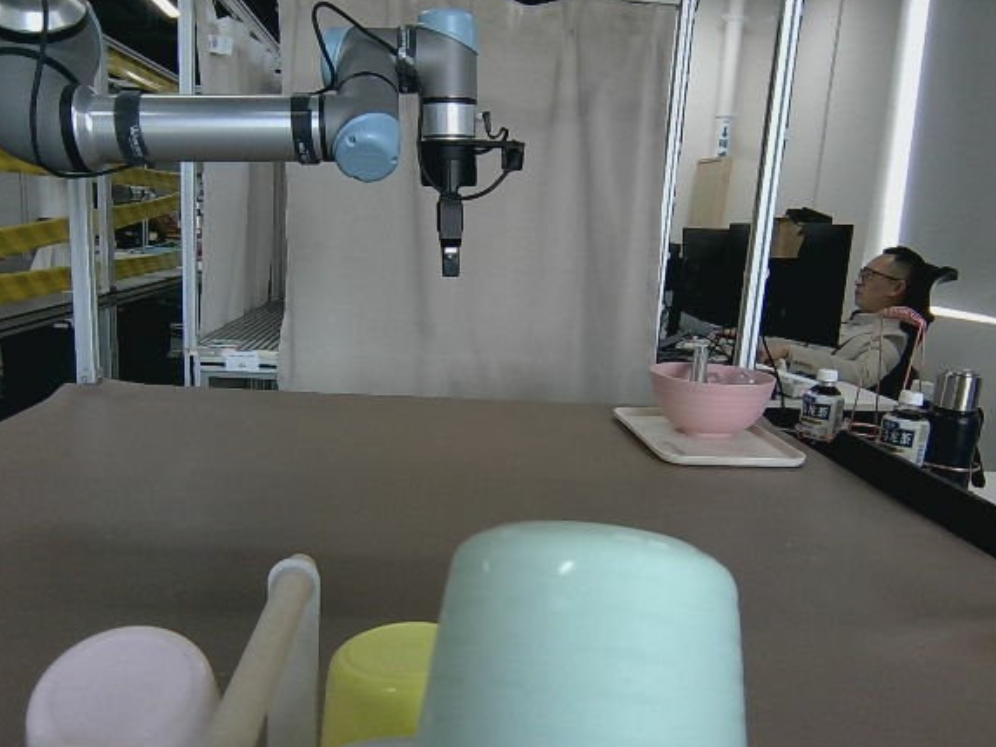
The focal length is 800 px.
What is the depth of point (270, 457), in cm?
104.8
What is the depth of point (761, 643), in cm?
63.8
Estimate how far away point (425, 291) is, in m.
2.002
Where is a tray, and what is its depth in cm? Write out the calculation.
Pixel: (754, 448)
Edges: (629, 429), (803, 459)
Size in the image = √((803 − 629)² + (459 − 429)²) = 177 px
Physical size ≈ 25.5 cm
Depth = focal length × physical size ÷ size in the image = 800 × 25.5 ÷ 177 = 115.3 cm
